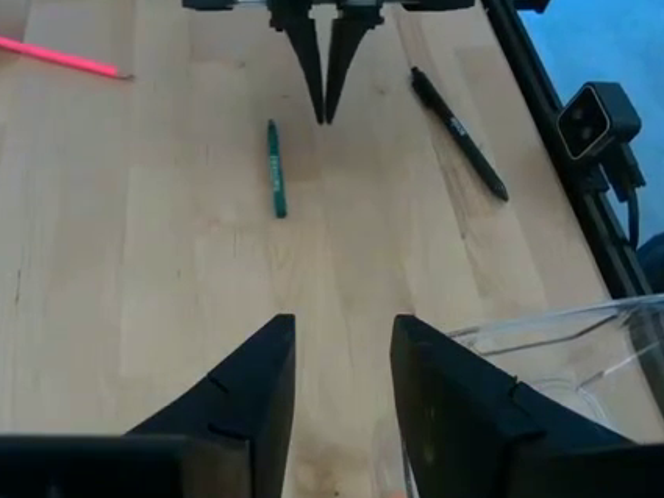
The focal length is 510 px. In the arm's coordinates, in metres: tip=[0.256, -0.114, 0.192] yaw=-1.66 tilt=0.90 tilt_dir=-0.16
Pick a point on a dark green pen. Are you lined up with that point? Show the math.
Dark green pen: pixel (272, 127)
Spot straight below the gripper: (289, 477)
Error right in the picture ~ -0.016 m
Error up in the picture ~ 0.254 m
Picture right, in the arm's axes = (cos(yaw), sin(yaw)) = (cos(-1.66), sin(-1.66)) = (-0.089, -0.996)
Picture up, in the arm's axes = (-sin(yaw), cos(yaw)) = (0.996, -0.089)
Move = error right * picture right + error up * picture up = -0.016 * (-0.089, -0.996) + 0.254 * (0.996, -0.089) = (0.254, -0.007) m
Target = tip + move = (0.256, -0.114) + (0.254, -0.007) = (0.510, -0.121) m
Length of the move = sqrt(0.254**2 + (-0.007)**2) = 0.254 m
Lined up (within 0.02 m)? 0.254 >= 0.02, so no
